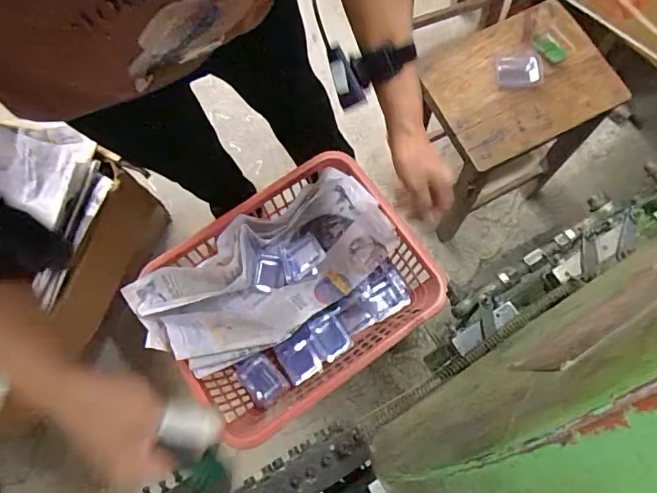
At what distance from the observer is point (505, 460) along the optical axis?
19.5cm

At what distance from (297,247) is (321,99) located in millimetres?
401

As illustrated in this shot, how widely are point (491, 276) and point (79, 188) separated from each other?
101.2cm

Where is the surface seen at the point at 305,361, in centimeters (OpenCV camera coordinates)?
(-4.4, 22.6, 94.8)

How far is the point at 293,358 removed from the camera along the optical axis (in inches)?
37.91

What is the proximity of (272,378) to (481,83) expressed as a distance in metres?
0.699

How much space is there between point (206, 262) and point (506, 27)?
743mm

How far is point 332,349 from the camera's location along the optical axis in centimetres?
97.6

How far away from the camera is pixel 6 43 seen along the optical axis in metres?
0.491

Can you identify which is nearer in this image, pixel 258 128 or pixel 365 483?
pixel 365 483

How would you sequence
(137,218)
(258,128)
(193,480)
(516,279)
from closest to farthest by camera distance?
(193,480) < (516,279) < (137,218) < (258,128)

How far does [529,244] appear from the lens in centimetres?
128.3

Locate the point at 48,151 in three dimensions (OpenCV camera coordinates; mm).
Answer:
(-644, -219, 1126)

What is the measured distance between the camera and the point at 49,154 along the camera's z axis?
112.5cm

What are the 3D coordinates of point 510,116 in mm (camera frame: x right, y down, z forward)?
(329, -234, 861)

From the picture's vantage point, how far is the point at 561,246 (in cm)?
67.4

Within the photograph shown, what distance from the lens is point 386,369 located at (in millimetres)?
1236

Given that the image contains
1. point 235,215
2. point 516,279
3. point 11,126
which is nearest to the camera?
point 516,279

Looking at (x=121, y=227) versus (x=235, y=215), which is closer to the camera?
(x=235, y=215)

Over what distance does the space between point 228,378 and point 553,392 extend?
31.60 inches

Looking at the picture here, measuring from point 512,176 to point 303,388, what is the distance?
73.2 centimetres

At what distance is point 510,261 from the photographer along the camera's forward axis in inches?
49.81

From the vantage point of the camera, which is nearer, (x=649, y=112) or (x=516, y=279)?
(x=516, y=279)
